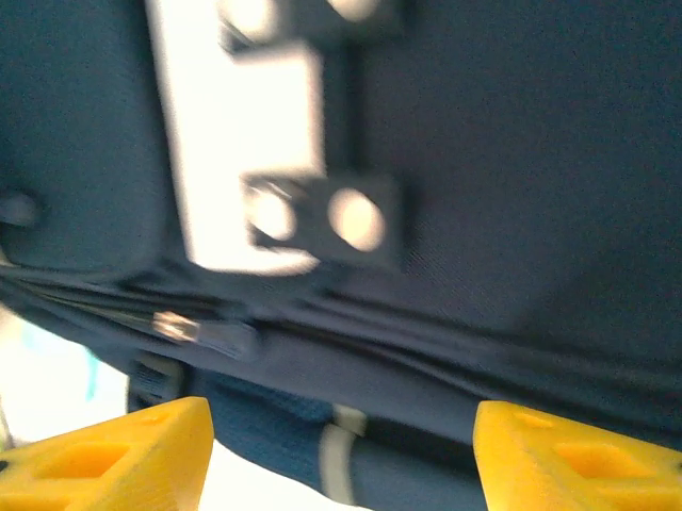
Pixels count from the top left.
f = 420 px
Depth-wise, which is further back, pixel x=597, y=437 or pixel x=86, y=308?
Pixel x=86, y=308
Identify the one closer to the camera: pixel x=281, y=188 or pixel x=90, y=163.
Pixel x=281, y=188
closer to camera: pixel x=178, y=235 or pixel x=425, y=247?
Pixel x=425, y=247
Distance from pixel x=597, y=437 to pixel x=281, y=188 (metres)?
0.099 metres
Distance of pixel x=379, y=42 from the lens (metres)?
0.106 metres
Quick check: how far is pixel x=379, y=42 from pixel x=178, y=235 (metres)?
0.098 metres
